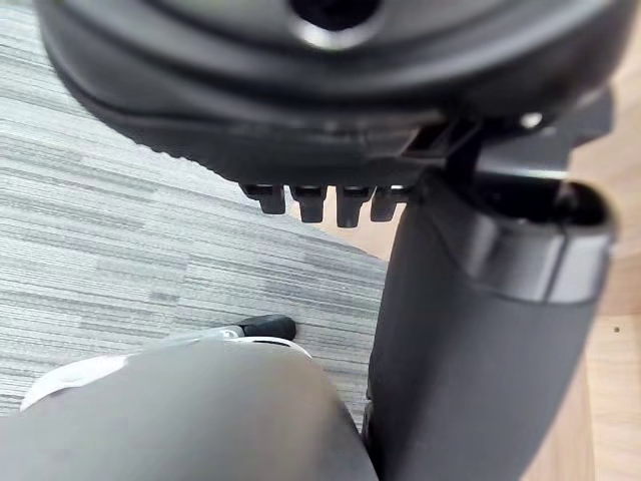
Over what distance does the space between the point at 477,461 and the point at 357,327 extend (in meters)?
0.607

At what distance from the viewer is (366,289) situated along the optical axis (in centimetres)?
67.5

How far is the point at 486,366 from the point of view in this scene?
0.157ft

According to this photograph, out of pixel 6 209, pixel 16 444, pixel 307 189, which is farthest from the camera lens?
pixel 6 209

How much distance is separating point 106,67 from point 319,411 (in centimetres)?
8.5

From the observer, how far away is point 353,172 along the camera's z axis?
0.067 meters

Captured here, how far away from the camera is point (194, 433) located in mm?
67

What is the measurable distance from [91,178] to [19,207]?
12.2cm

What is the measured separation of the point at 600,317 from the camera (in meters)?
0.656

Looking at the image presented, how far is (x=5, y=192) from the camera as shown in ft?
1.668

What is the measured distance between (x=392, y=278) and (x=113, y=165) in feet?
2.273

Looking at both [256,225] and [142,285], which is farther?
[256,225]

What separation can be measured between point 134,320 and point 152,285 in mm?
67

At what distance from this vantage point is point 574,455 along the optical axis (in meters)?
0.628

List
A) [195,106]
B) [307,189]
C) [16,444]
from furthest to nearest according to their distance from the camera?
[307,189] → [16,444] → [195,106]

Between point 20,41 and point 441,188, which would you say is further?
point 20,41

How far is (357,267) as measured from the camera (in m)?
0.681

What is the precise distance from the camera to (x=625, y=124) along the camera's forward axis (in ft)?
0.747

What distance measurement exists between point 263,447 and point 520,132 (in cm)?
7.8

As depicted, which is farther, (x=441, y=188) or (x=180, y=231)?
(x=180, y=231)

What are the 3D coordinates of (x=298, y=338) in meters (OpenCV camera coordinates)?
(-0.071, 0.170, 0.609)

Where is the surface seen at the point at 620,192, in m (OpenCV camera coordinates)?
(0.279, -0.061, 0.286)

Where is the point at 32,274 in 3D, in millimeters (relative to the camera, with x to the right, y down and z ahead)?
(-511, 32, 498)
